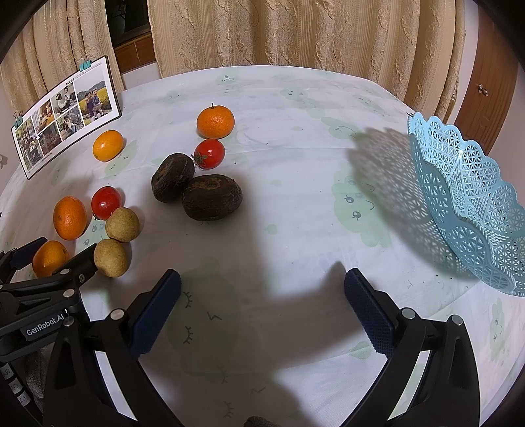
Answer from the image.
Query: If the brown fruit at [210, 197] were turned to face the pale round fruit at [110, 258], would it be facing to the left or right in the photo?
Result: left
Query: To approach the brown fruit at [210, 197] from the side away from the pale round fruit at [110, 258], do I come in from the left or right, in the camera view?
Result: right
